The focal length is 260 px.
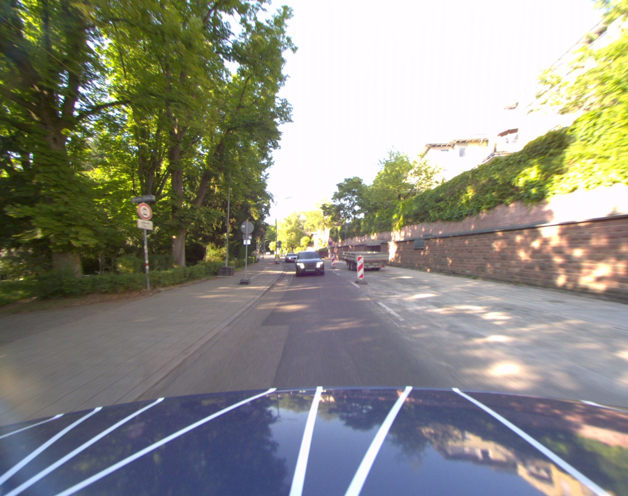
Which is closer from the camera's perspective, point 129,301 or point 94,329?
point 94,329

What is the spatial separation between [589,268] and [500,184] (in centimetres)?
570

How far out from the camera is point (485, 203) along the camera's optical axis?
42.6 ft

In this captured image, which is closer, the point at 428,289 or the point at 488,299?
the point at 488,299

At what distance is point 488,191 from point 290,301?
11.2 m

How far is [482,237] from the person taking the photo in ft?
40.9

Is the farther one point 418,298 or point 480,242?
point 480,242

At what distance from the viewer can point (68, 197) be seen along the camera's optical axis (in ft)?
34.3

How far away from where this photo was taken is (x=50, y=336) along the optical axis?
5.32m

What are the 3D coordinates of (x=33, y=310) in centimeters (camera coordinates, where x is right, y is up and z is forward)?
(-920, -206, 887)

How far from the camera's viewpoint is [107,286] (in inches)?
361

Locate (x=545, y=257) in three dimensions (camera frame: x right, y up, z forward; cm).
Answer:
(817, -34, 908)

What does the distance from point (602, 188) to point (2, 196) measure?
2078cm

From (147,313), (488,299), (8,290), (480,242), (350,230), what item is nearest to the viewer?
(147,313)

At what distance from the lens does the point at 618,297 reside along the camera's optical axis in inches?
269

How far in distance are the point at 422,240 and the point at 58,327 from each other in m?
19.9

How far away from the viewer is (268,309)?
25.6 feet

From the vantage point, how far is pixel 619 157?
24.3 feet

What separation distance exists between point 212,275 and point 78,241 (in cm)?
634

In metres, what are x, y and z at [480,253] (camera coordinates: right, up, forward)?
(8.10, -0.26, 12.56)

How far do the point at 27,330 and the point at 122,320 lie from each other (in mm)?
1820

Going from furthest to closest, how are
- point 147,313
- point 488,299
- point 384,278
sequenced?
point 384,278
point 488,299
point 147,313

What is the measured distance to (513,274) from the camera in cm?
1050
